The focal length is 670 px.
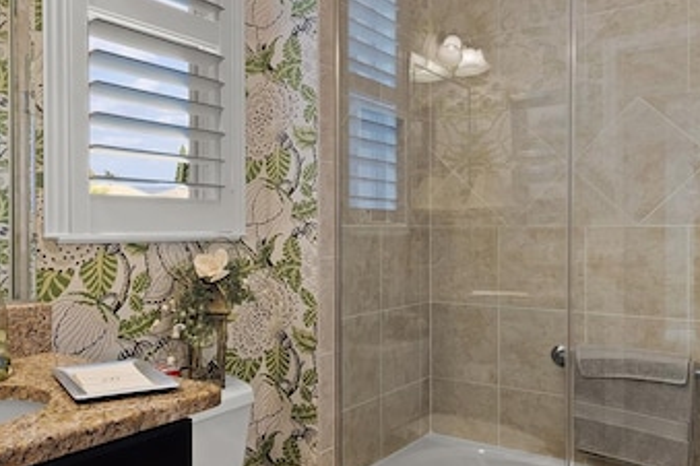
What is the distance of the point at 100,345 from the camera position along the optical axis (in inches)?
65.6

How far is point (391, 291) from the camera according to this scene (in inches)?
93.7

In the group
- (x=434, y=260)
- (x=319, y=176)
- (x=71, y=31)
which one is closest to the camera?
(x=71, y=31)

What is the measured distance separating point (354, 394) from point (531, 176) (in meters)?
0.94

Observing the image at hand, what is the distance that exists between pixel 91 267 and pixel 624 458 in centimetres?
165

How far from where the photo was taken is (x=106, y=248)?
1.69 meters

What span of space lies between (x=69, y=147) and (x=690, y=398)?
1901 mm

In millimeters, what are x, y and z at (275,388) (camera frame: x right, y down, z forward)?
(-243, 499, 2128)

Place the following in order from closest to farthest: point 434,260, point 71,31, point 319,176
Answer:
point 71,31 < point 319,176 < point 434,260

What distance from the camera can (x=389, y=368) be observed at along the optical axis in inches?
93.8

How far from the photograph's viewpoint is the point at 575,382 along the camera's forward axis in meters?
2.16

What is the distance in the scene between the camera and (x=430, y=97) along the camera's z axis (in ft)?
8.00

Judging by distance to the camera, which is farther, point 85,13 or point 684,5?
point 684,5

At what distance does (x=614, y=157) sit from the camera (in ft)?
6.98

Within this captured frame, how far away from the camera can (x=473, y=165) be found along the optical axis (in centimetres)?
243

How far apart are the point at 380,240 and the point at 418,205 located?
221 millimetres

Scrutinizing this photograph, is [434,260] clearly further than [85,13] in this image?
Yes

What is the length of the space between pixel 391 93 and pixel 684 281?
1.10 m

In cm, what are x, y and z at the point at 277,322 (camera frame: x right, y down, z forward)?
(-24, 29, 212)

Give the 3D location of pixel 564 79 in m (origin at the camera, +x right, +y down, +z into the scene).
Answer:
(0.68, -0.49, 2.21)

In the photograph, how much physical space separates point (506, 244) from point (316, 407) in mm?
870

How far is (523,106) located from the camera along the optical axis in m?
2.30

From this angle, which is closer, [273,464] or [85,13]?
[85,13]
